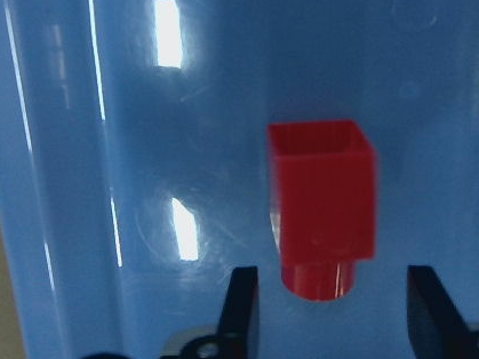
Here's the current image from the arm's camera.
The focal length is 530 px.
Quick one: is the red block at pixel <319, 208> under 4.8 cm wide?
yep
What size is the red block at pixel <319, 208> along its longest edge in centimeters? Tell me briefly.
My estimate is 5.9 cm.
